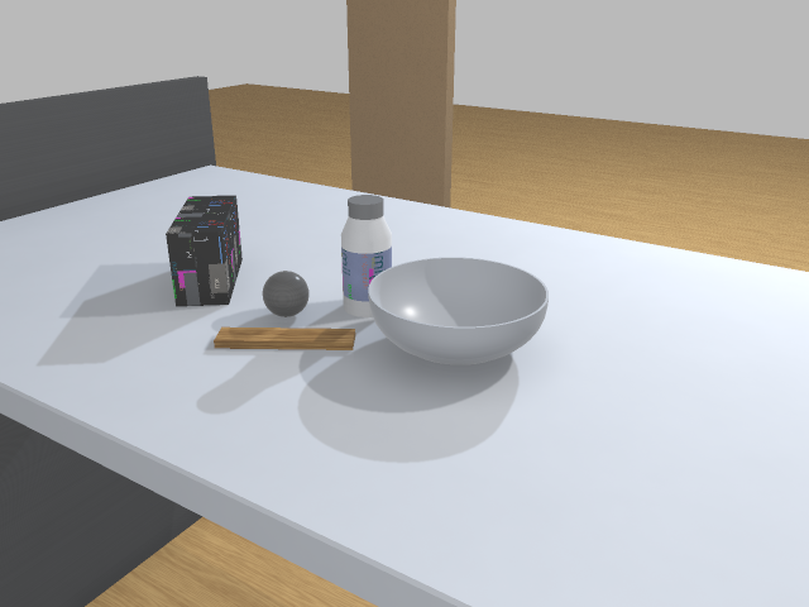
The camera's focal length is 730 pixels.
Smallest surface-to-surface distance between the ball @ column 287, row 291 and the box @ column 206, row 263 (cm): 3.9
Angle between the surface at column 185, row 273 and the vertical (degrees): 0
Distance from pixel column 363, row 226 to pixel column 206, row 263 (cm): 14.5
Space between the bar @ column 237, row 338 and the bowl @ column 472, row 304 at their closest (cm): 2.5
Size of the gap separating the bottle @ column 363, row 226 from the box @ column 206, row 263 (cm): 10.3
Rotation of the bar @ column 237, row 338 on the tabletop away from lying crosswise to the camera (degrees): 1
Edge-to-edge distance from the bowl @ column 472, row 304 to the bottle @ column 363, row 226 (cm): 1.5
